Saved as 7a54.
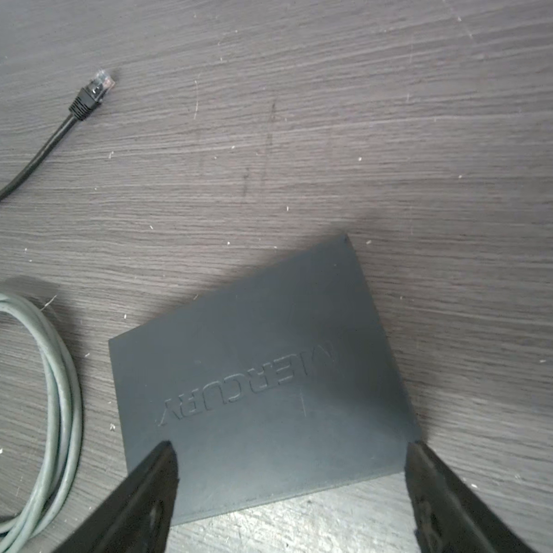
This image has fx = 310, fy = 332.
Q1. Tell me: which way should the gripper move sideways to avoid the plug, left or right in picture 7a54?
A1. Right

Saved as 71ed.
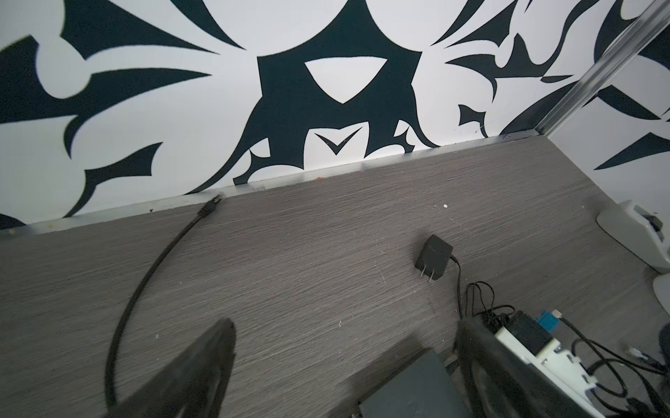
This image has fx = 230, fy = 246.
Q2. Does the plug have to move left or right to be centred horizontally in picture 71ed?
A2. Left

